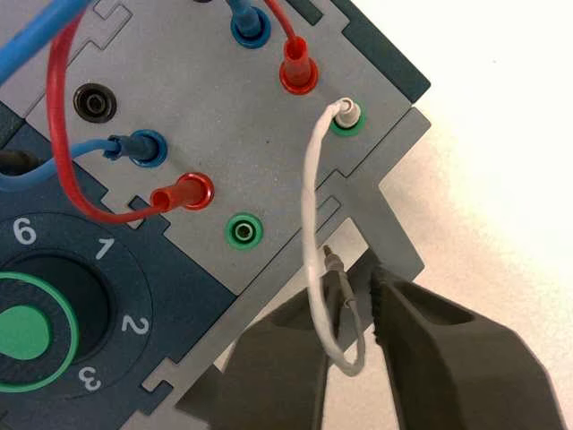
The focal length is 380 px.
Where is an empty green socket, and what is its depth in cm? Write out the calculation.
Location: (243, 232)
Endpoints: (244, 212), (244, 249)
Span in pixels = 249 − 212 = 37 px
Real span ≈ 1.4 cm
Depth = focal length × real span ÷ span in pixels = 380 × 1.4 ÷ 37 = 14.4 cm
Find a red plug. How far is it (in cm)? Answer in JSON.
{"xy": [185, 192], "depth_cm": 12.2}
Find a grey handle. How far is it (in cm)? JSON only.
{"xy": [411, 257], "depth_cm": 15.0}
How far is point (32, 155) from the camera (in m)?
0.135
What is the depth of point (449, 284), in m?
0.245
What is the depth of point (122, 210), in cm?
14.0
